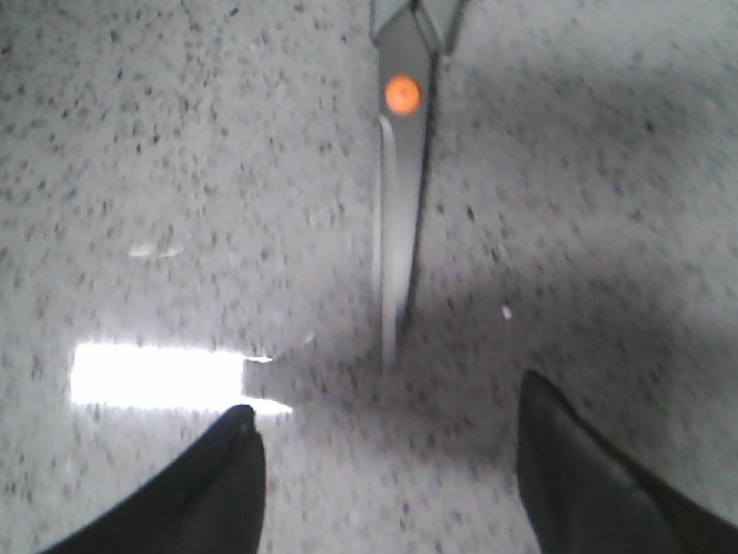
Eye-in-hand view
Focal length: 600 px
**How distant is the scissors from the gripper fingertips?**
approximately 11.9 cm

